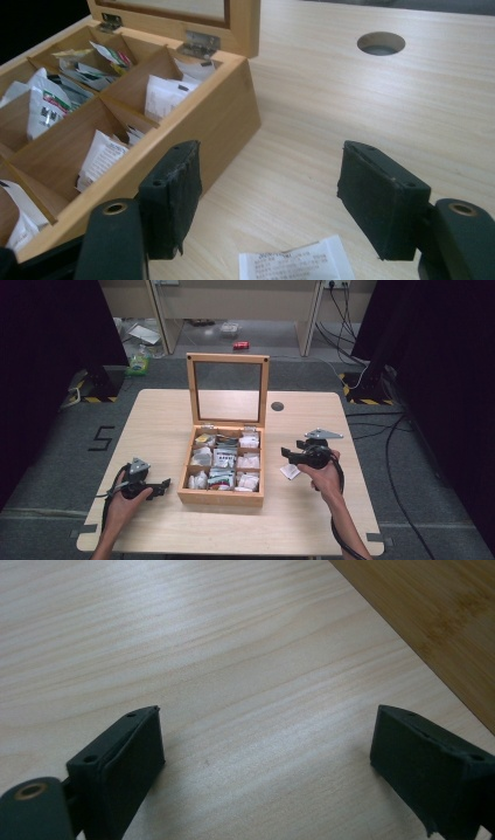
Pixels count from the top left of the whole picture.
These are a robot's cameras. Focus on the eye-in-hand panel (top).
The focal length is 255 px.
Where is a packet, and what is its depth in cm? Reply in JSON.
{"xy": [298, 265], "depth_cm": 15.5}
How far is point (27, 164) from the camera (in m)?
0.164
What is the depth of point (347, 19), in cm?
33.1
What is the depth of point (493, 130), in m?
0.195
